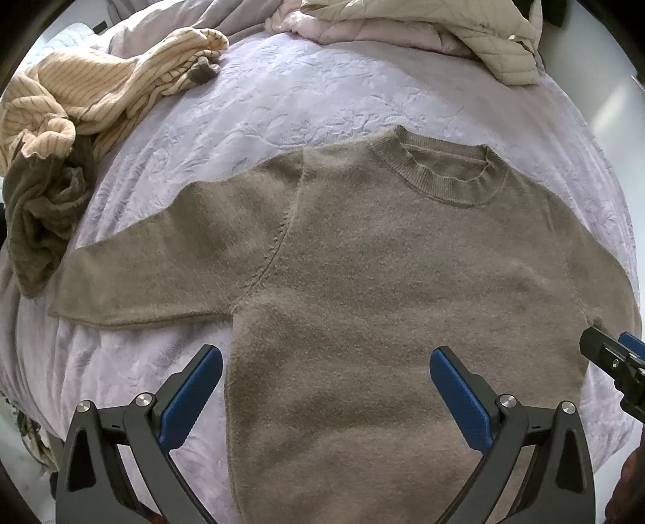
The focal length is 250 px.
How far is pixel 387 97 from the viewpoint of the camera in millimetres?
265

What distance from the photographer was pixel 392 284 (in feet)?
0.68

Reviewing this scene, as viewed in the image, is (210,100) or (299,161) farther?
(210,100)

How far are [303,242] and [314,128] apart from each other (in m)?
0.15

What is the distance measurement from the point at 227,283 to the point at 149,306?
0.337ft

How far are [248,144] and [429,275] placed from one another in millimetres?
250

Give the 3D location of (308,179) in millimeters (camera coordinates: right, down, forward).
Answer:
(-16, -95, 237)

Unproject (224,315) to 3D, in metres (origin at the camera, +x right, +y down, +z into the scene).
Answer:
(-0.090, 0.037, 0.211)

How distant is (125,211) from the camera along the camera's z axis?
10.01 inches

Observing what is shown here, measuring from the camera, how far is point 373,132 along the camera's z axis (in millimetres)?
253

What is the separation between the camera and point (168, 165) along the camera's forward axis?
266 mm

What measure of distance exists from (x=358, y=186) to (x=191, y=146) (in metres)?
0.23

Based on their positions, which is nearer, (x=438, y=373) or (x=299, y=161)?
(x=438, y=373)

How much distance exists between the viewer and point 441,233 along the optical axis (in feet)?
0.73

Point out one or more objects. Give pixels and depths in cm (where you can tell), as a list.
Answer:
- taupe fuzzy knit crew-neck sweater (383, 262): 21.4 cm
- beige quilted cover (463, 28)

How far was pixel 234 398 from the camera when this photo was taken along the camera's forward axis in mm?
179

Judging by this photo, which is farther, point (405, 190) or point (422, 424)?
point (405, 190)

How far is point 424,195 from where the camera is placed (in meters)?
0.23
